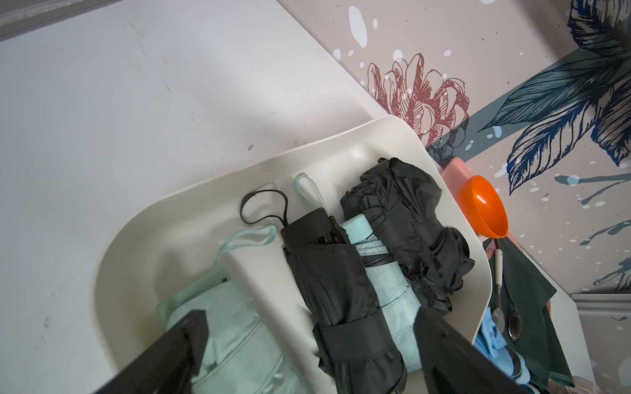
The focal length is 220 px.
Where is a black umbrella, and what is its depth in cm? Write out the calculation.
Location: (395, 196)
Edge pixels: (366, 172), (462, 281)
Span in the image = √((462 − 366)² + (281 − 172)²) = 145 px
True span ≈ 18.1 cm
Depth = focal length × true span / span in the image = 220 × 18.1 / 145 = 27.5 cm
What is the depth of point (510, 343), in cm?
38.7
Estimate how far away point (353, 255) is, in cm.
21.2
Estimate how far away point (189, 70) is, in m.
0.263
